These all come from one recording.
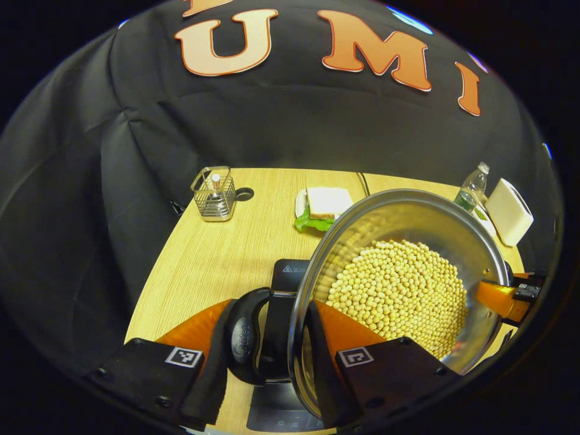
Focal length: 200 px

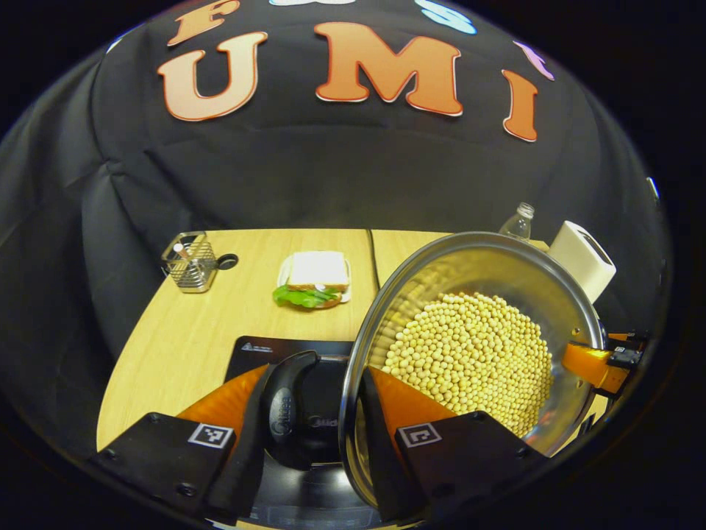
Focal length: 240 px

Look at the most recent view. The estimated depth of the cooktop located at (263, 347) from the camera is 0.275m.
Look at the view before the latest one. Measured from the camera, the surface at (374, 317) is 0.154m away.
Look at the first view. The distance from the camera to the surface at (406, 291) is 0.174m.
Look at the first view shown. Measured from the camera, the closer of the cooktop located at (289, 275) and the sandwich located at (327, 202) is the cooktop.
